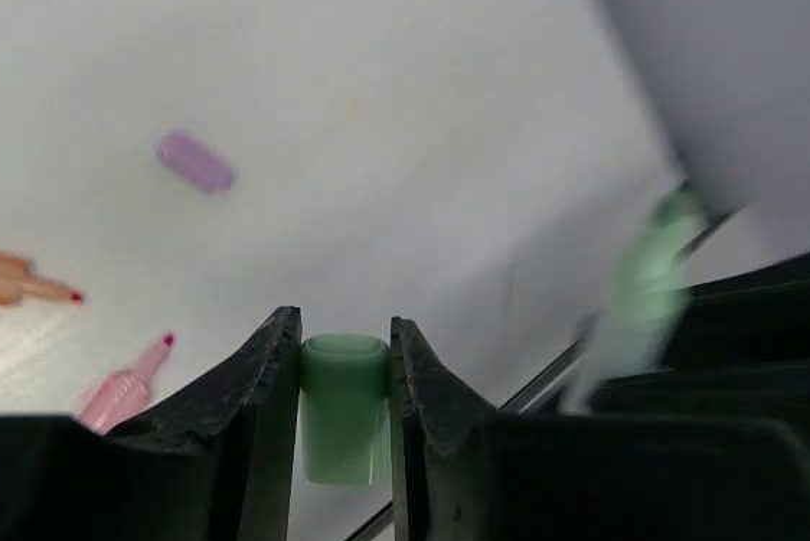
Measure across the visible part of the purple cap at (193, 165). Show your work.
Actual size ≈ 2.3 cm
Opposite edges: (185, 177), (207, 147)
Size in the image = √((207 − 185)² + (177 − 147)²) = 37 px
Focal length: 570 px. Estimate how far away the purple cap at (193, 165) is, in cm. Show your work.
Depth = focal length × actual size ÷ size in the image = 570 × 2.3 ÷ 37 = 35.4 cm
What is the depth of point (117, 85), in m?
0.342
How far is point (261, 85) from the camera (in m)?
0.376
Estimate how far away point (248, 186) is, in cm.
36.7
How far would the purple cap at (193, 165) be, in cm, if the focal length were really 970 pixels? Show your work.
Depth = focal length × actual size ÷ size in the image = 970 × 2.3 ÷ 37 = 60.3 cm
